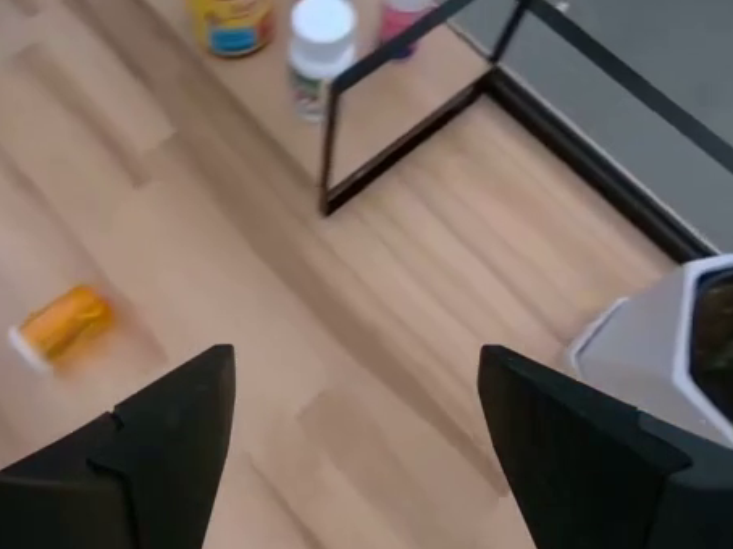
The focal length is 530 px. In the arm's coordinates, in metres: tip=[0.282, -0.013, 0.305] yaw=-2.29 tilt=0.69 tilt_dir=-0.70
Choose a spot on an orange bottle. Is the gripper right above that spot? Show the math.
Orange bottle: at (62, 326)
Where the gripper would land: (332, 432)
Gap right in the image ≈ -0.206 m
Gap up in the image ≈ 0.073 m
Image right, in the arm's axes = (cos(yaw), sin(yaw)) = (cos(-2.29), sin(-2.29)) = (-0.659, -0.752)
Image up, in the arm's axes = (-sin(yaw), cos(yaw)) = (0.752, -0.659)
Move = gap right × image right + gap up × image up = -0.206 × (-0.659, -0.752) + 0.073 × (0.752, -0.659) = (0.191, 0.107) m
Target = tip + move = (0.282, -0.013) + (0.191, 0.107) = (0.473, 0.094) m
Distance to move = √(0.191² + 0.107²) = 0.219 m
Lined up (within 0.02 m)? 0.219 ≥ 0.02, so no
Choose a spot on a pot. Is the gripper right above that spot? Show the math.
Pot: at (706, 336)
Where the gripper would land: (332, 432)
Gap right in the image ≈ 0.230 m
Gap up in the image ≈ 0.051 m
Image right, in the arm's axes = (cos(yaw), sin(yaw)) = (cos(-2.29), sin(-2.29)) = (-0.659, -0.752)
Image up, in the arm's axes = (-sin(yaw), cos(yaw)) = (0.752, -0.659)
Move = gap right × image right + gap up × image up = 0.230 × (-0.659, -0.752) + 0.051 × (0.752, -0.659) = (-0.113, -0.207) m
Target = tip + move = (0.282, -0.013) + (-0.113, -0.207) = (0.169, -0.220) m
Distance to move = √((-0.113)² + (-0.207)²) = 0.236 m
Lined up (within 0.02 m)? 0.236 ≥ 0.02, so no
